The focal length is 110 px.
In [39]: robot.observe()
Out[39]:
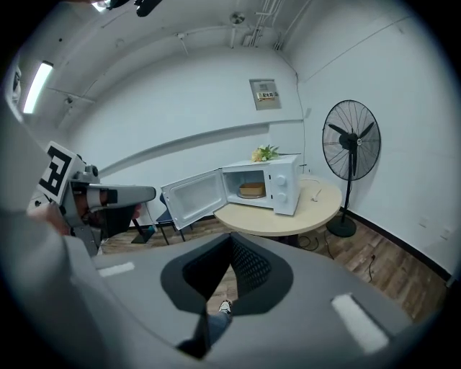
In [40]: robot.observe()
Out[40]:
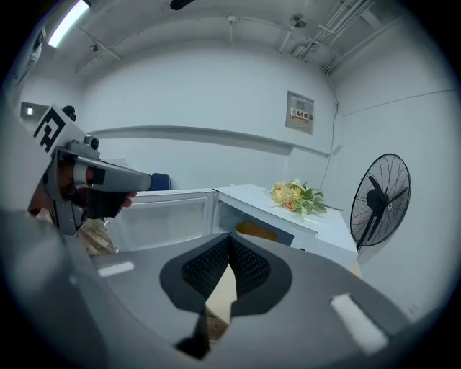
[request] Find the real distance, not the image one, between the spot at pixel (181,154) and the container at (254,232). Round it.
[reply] 1.4 m
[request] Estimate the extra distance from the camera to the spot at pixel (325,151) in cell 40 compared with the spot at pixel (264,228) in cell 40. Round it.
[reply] 0.8 m
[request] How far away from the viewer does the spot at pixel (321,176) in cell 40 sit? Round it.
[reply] 1.3 m
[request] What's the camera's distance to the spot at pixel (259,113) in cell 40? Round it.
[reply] 1.2 m
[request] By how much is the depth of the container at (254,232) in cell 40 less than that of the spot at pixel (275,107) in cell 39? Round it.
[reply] 1.0 m
